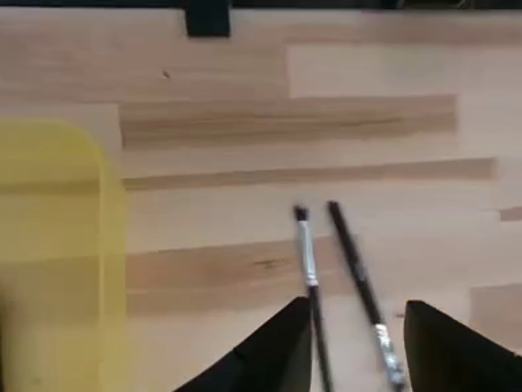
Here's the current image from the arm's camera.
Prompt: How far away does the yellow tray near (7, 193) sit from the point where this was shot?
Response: 0.240 m

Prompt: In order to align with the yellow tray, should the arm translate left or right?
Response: Left

